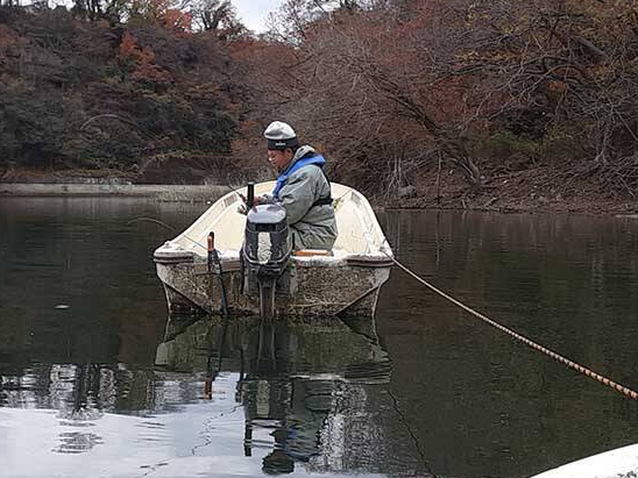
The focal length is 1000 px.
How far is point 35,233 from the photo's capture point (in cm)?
1716

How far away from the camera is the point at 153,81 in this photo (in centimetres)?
6007

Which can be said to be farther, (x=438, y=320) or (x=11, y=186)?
(x=11, y=186)

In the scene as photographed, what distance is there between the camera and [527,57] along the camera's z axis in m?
24.9

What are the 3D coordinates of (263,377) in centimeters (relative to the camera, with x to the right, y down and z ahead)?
(-32, 79, 571)

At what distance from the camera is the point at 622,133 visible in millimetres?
27346

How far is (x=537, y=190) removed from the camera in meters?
27.3

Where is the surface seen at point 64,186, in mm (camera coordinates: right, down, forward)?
(-12808, -2638, 50010)

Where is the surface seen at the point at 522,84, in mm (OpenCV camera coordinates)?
(5123, -3906, 25307)

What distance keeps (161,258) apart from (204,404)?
8.23 feet

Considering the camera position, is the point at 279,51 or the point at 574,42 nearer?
the point at 574,42

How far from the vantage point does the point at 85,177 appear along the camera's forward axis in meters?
53.9

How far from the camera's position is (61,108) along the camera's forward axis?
181 ft

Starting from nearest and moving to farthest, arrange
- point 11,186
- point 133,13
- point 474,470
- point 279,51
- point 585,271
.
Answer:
point 474,470 < point 585,271 < point 279,51 < point 11,186 < point 133,13

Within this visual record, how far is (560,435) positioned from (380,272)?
315cm

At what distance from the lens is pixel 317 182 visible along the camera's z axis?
7.59m

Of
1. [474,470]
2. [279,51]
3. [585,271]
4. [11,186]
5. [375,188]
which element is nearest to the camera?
[474,470]

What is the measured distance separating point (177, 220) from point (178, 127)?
39051 mm

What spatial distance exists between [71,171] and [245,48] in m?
15.9

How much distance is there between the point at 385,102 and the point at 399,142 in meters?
2.70

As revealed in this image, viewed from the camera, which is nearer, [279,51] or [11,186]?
[279,51]

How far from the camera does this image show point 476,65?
25.7 m

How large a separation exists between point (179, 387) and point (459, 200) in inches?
916
